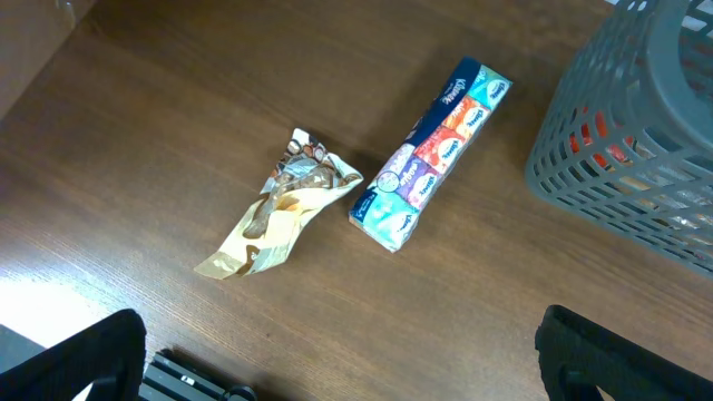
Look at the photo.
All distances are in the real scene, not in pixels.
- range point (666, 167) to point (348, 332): 35.9 centimetres
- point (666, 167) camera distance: 28.7 centimetres
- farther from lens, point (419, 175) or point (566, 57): Point (566, 57)
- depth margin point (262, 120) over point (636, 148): 20.2 centimetres
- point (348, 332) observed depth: 44.7 centimetres
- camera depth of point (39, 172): 47.4 centimetres
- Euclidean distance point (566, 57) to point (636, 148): 31.3 centimetres
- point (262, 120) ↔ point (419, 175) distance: 23.3 centimetres
